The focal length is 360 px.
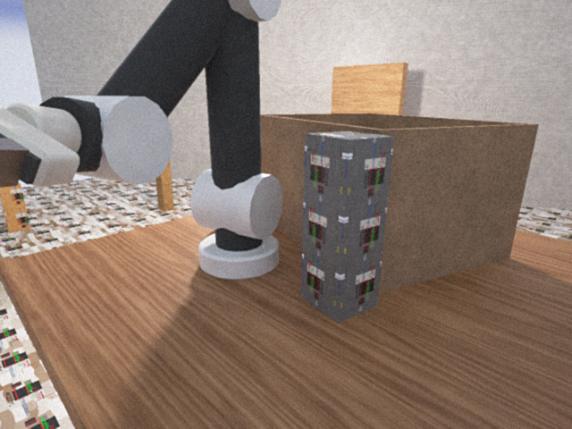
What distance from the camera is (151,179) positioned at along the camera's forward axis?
423 mm

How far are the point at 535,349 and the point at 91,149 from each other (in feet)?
1.653

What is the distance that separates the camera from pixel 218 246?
0.555 metres

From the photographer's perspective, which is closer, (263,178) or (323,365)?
(323,365)

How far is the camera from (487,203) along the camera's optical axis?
1.796 feet

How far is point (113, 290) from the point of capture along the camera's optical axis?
50.1 cm

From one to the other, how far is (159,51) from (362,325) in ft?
1.280

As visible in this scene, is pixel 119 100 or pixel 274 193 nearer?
pixel 119 100

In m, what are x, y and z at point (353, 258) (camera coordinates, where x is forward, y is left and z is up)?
(0.417, -0.077, -0.051)

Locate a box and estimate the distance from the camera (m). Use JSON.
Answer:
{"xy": [344, 220], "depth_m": 0.392}

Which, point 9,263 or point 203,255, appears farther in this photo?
point 9,263

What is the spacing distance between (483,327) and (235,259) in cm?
32.6

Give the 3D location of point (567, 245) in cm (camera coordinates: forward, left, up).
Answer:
(67.1, -51.9, -5.7)

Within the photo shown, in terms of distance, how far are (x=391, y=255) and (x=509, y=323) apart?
0.513 ft

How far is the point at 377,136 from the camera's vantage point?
1.312 feet

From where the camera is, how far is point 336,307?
0.428 m

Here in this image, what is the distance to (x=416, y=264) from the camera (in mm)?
516

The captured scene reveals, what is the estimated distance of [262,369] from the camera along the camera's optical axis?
0.358 meters
